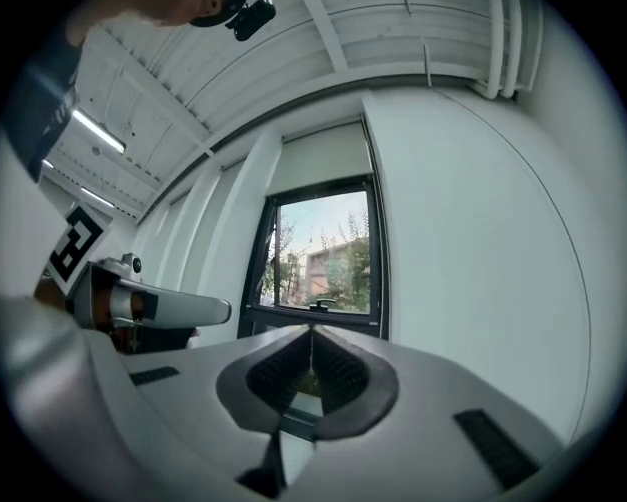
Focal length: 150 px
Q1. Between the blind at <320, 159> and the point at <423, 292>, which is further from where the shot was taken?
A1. the blind at <320, 159>

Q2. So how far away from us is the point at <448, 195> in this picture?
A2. ~356 mm

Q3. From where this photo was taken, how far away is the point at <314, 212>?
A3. ~1022 mm

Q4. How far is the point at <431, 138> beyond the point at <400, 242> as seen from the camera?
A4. ~84 mm

